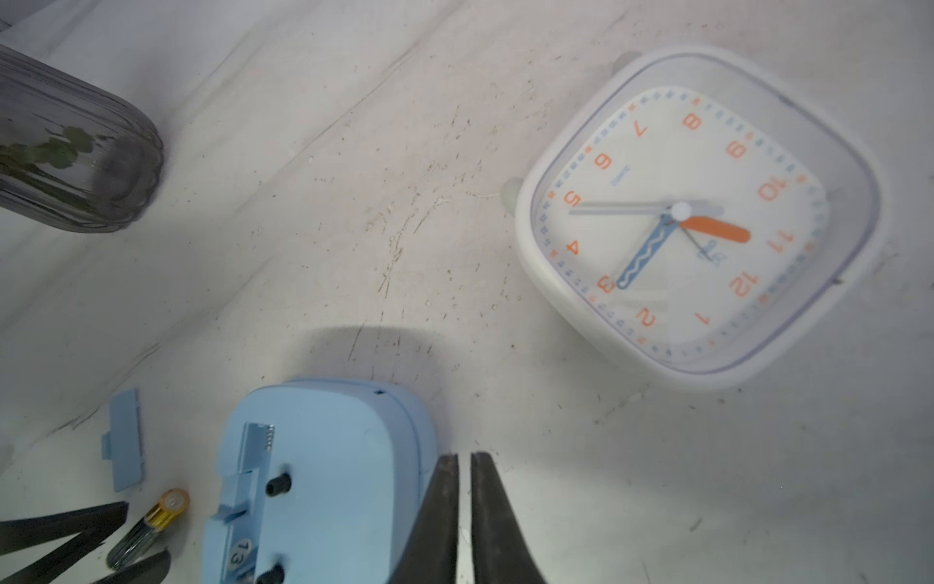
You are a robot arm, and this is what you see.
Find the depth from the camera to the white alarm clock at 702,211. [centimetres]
10.7
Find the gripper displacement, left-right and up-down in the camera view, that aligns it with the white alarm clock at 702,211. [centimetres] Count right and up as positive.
7.8, 6.0
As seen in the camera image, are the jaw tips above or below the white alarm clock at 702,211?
below
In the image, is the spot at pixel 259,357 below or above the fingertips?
above
